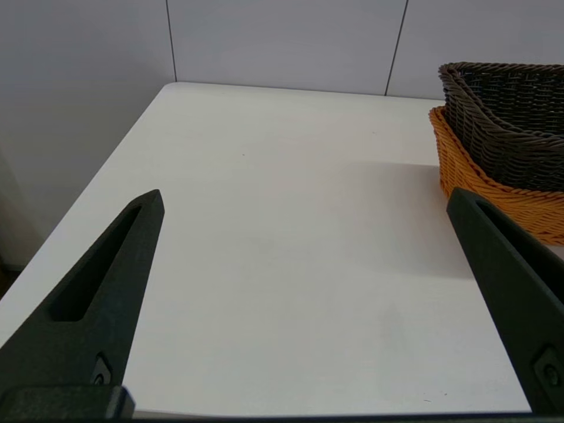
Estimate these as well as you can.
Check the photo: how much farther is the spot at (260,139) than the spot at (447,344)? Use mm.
My estimate is 245mm.
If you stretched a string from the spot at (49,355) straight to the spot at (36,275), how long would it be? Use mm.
Close to 322mm.
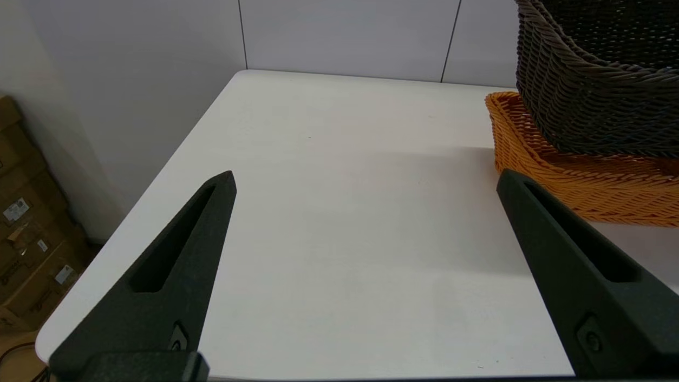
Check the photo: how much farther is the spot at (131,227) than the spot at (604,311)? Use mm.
My estimate is 287mm.
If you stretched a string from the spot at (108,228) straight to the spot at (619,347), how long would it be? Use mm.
Close to 1318mm.
